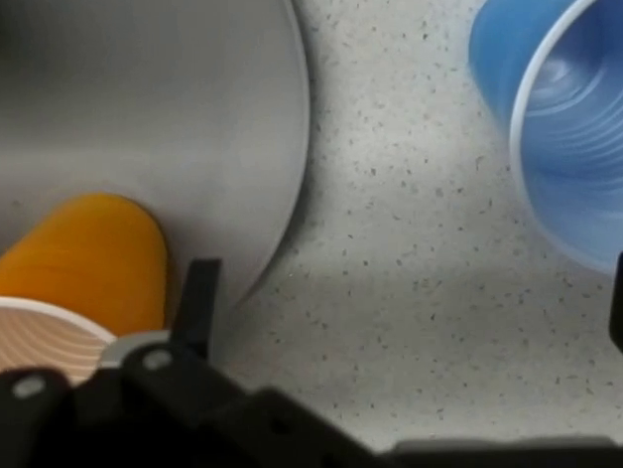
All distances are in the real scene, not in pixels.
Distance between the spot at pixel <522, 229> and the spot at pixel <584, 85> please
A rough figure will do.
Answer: Roughly 7 centimeters in a straight line.
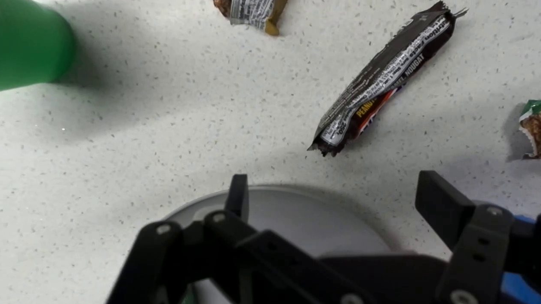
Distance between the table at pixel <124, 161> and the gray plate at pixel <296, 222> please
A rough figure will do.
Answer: Roughly 15 centimeters in a straight line.
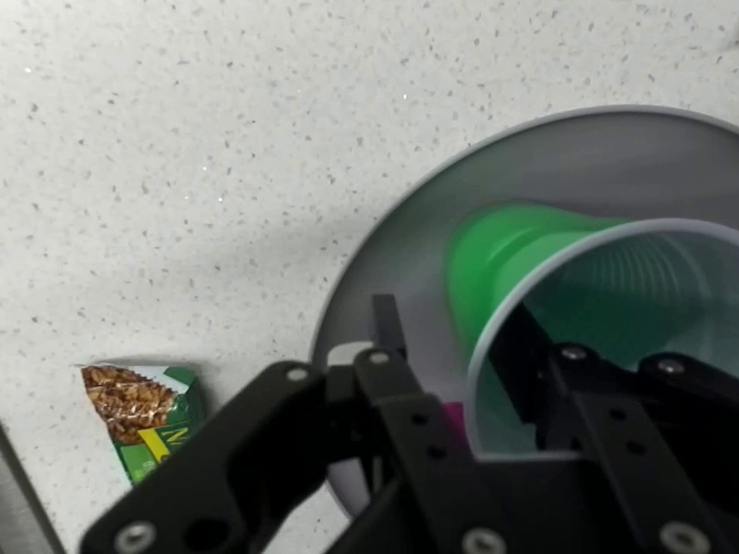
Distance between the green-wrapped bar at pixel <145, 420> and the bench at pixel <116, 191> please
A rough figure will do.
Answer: Roughly 11 centimeters in a straight line.
